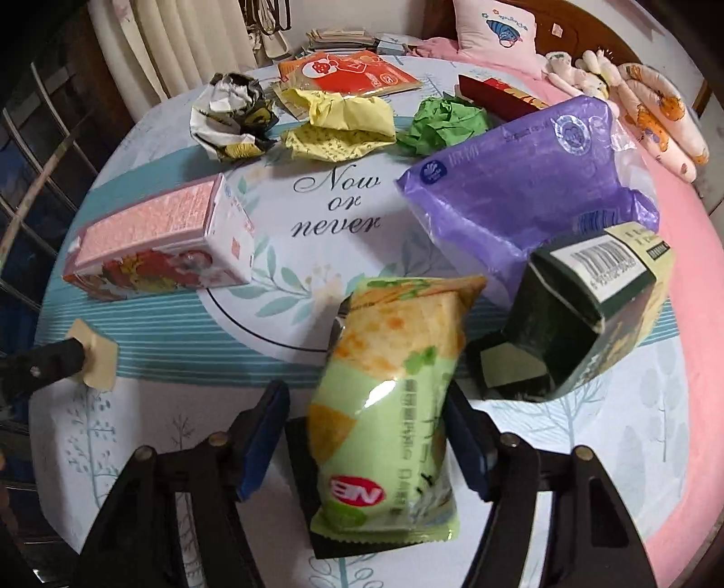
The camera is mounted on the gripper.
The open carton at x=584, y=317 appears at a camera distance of 5.0 cm.
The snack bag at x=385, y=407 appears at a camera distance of 7.4 cm.
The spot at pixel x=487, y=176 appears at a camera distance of 10.7 cm.
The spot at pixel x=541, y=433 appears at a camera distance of 11.2 cm.
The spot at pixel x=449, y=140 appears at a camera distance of 15.0 cm.
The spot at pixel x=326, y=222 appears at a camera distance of 15.9 cm.
